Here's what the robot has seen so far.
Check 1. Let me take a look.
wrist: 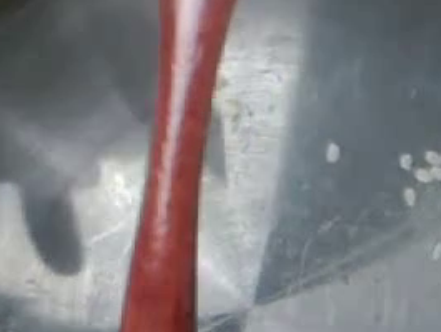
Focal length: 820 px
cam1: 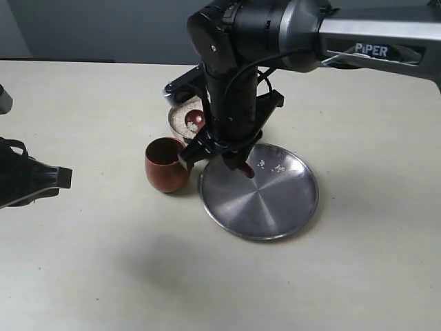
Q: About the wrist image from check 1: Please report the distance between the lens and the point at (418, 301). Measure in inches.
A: ~9 in
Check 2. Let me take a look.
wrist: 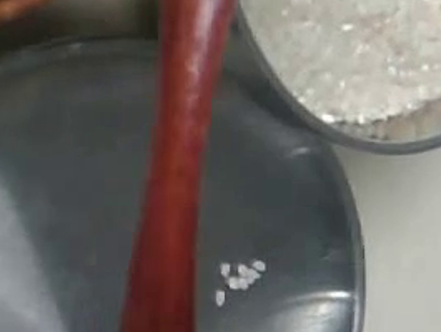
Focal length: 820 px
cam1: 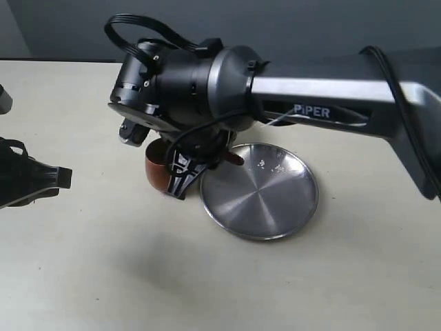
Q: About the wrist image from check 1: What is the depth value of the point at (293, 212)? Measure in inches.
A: ~9 in
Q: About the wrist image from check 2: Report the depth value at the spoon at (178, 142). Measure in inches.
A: ~4 in
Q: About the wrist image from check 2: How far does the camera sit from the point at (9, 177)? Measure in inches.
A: ~8 in
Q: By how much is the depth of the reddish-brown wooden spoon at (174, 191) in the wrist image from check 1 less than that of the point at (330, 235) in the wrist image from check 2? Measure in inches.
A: 7 in
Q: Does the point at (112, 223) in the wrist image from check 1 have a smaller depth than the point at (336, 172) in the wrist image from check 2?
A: Yes
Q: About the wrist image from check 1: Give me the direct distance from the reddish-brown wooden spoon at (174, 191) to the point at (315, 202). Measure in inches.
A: ~5 in
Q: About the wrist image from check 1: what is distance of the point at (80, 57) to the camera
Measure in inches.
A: ~8 in
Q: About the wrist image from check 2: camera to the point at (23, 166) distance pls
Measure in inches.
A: ~8 in
